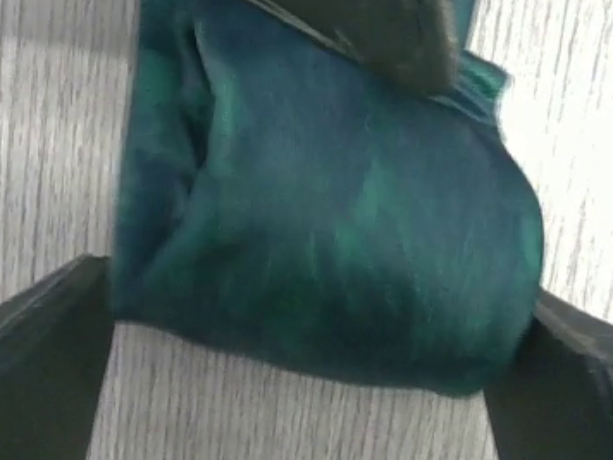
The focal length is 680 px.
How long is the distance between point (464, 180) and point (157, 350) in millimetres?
86

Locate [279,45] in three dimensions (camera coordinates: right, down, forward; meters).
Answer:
(-0.005, -0.031, 0.114)

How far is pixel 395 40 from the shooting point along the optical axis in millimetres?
113

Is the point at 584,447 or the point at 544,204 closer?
the point at 584,447

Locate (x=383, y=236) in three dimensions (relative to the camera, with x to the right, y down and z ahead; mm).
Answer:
(12, 1, 107)

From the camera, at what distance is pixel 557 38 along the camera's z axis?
146 millimetres

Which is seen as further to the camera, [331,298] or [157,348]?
[157,348]

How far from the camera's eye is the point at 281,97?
11.1 centimetres

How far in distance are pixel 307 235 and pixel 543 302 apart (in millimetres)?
43

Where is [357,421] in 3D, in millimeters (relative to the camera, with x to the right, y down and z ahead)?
(12, 45, 161)

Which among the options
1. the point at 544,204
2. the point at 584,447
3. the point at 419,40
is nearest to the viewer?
the point at 584,447

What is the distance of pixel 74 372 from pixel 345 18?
0.079 m

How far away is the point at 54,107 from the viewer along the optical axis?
0.152m

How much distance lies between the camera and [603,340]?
97mm

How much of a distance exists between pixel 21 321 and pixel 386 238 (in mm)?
58

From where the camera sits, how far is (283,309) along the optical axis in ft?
0.358

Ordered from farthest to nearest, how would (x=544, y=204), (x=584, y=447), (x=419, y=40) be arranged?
1. (x=544, y=204)
2. (x=419, y=40)
3. (x=584, y=447)

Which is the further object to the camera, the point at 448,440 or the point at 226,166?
the point at 448,440

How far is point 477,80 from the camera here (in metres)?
0.127

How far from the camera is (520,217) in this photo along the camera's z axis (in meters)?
0.111

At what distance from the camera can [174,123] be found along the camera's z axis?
11.3cm

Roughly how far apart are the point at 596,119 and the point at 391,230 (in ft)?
0.230

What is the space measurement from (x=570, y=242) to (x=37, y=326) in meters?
0.113
